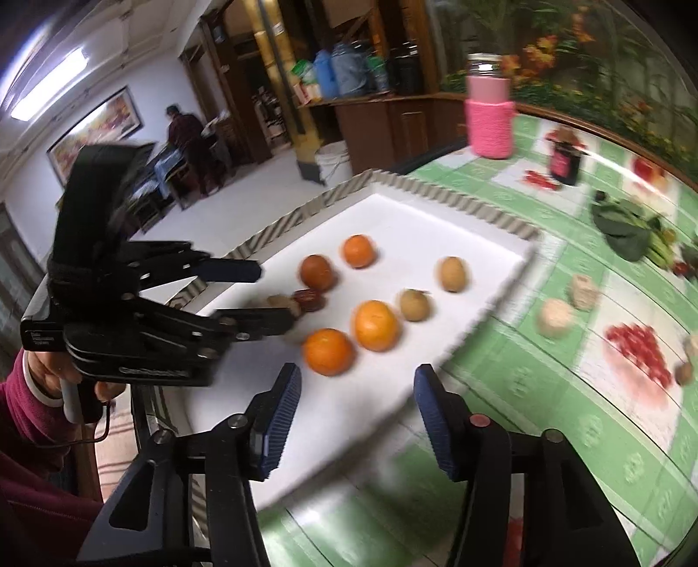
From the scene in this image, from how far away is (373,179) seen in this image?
0.321 metres

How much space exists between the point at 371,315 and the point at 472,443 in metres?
0.113

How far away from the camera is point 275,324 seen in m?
0.159

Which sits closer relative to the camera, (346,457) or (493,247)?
(346,457)

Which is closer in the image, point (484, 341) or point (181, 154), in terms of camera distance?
point (484, 341)

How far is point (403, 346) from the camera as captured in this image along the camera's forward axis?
187 millimetres

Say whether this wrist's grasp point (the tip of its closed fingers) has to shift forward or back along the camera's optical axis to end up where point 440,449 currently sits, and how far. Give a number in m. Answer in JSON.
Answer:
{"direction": "back", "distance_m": 0.052}

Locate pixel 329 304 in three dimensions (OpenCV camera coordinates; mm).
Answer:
(-23, 4, 228)

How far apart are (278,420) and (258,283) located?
0.207 m

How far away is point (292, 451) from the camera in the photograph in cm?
15.2

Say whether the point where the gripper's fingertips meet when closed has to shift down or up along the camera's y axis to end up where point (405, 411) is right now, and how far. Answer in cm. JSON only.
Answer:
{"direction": "down", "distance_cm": 3.0}

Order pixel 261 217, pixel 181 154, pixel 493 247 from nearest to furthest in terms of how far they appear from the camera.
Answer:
pixel 493 247, pixel 261 217, pixel 181 154

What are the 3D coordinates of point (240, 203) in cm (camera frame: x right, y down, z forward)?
(-115.5, -96.9, 238.5)

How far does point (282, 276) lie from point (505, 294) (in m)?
0.206

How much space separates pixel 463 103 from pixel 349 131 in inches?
28.86

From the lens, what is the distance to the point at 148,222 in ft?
9.736

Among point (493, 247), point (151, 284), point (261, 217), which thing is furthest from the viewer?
point (261, 217)

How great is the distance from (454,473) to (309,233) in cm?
28.7

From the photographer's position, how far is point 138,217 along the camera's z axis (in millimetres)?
2815

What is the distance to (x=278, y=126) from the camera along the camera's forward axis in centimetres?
365.9

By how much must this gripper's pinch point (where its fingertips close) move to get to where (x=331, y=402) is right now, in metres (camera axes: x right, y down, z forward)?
(-0.017, 0.032, 0.041)

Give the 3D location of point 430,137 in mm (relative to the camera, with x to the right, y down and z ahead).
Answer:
(406, -888, 1231)

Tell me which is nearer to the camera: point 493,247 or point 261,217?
point 493,247

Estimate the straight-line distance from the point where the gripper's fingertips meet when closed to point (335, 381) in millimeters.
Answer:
57

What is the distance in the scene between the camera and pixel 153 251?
153 millimetres

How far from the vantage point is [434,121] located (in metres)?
1.152
